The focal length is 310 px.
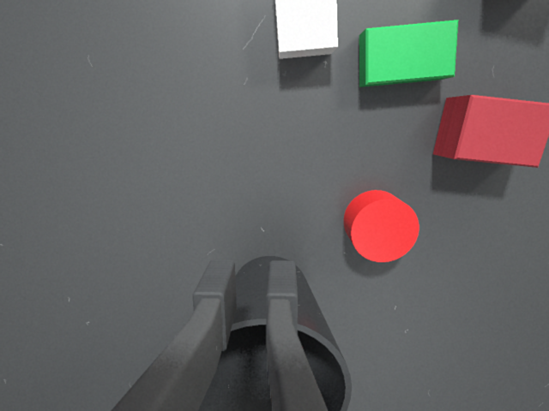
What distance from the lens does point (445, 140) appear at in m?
0.195

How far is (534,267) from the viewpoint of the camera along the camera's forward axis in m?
0.232

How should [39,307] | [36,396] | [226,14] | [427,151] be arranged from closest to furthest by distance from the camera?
[226,14] → [427,151] → [39,307] → [36,396]

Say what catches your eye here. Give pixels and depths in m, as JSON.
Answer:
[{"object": "cylinder", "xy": [381, 226], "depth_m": 0.198}, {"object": "block", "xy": [306, 27], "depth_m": 0.171}, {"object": "cup", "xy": [249, 348], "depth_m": 0.214}]

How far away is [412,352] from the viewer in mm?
253

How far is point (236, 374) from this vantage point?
19.2 cm

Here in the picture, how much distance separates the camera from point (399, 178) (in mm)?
214

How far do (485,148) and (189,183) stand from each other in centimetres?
18.5

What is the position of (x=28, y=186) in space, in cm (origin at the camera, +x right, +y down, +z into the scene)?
(-17.1, -1.3, 21.7)

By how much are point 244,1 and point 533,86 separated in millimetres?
188

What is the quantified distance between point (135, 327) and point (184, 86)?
188mm

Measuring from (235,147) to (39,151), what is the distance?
13.2cm

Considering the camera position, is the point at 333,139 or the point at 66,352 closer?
the point at 333,139

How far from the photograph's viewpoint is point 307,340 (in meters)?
0.207

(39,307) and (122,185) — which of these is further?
(39,307)

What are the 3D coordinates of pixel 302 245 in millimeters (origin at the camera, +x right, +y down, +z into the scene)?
(20, 29, 228)

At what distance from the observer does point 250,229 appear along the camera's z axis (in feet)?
0.738

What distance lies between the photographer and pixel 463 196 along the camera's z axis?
0.218 metres
